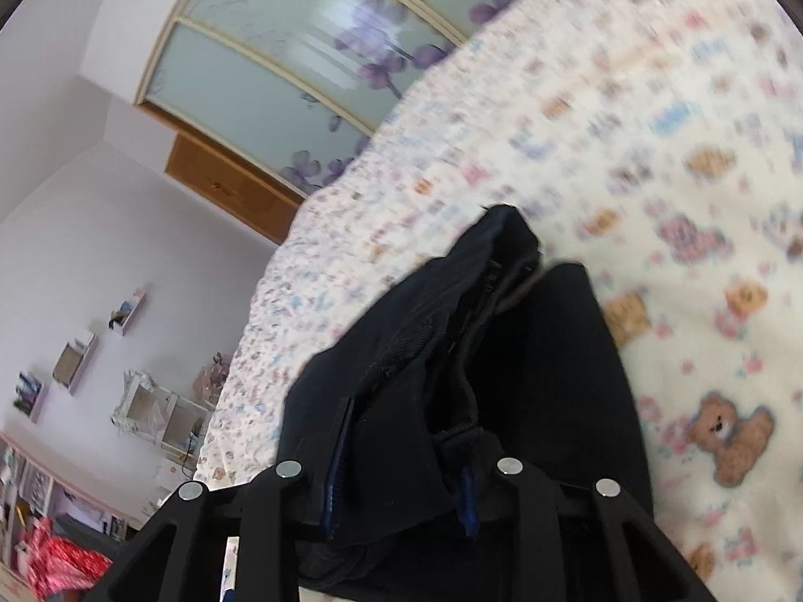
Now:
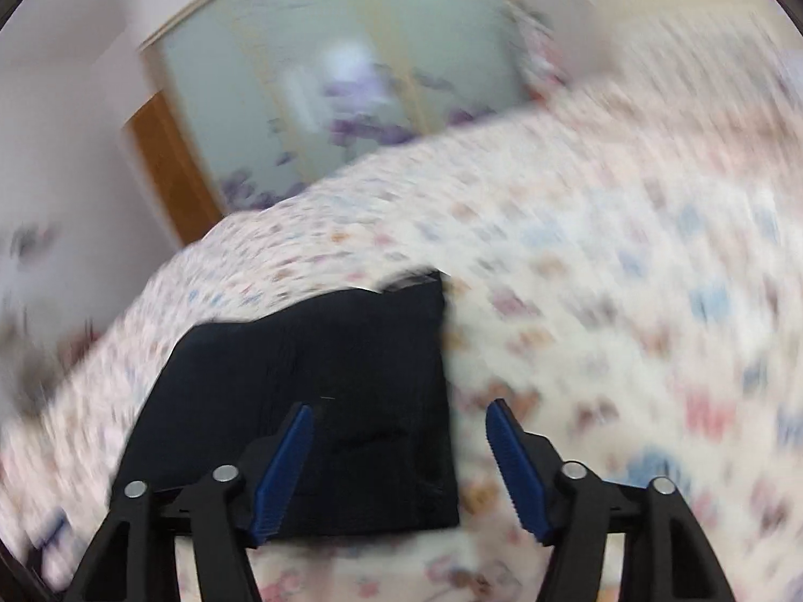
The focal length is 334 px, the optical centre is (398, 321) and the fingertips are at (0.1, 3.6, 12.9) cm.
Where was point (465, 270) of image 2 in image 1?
[598, 189]
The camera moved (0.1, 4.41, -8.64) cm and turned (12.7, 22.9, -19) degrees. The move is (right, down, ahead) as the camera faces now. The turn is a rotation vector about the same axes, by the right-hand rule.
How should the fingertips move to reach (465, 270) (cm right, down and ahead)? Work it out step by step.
Same point in image 1: (598, 189)
Lens distortion: too large to triangulate
Estimated depth ≈ 33.9 cm
Right of the camera ≈ 6.9 cm
Down from the camera ≈ -5.3 cm
From the fingertips = (right, down, depth) - fingertips = (6.9, -5.3, 33.9) - (0.1, 3.6, 12.9) = (6.8, -8.9, 21.0) cm
Between the fingers? no
